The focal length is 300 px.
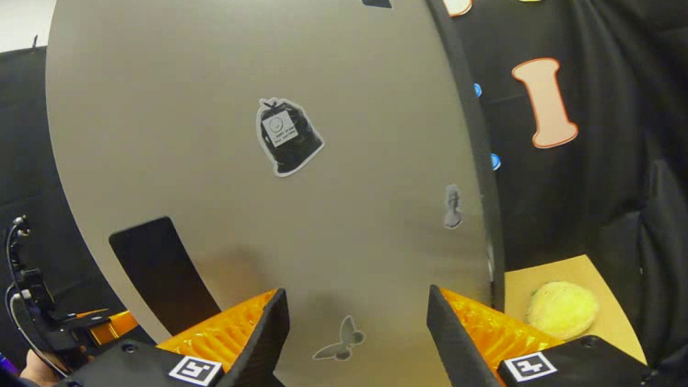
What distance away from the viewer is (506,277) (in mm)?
764

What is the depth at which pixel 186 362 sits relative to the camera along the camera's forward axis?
69mm

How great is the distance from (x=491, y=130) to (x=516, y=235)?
0.39 meters

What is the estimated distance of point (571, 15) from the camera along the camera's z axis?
0.55 m

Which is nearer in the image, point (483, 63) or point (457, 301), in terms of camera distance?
point (457, 301)

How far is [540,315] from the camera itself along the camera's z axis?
481 millimetres

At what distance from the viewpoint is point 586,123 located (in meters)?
0.66

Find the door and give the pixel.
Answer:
[279, 135]

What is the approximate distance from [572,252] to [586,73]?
2.272 ft

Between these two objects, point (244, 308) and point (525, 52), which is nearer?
point (244, 308)

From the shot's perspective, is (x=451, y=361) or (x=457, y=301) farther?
(x=457, y=301)

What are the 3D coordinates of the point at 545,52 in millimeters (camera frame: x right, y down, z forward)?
(607, -465, 634)

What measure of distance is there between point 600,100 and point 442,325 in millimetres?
965

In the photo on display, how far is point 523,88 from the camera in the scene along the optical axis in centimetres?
69.0

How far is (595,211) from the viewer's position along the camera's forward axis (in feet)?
2.36

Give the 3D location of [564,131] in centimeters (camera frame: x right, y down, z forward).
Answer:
(66.7, -19.9, 69.2)

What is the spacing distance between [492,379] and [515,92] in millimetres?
870

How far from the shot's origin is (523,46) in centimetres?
64.9
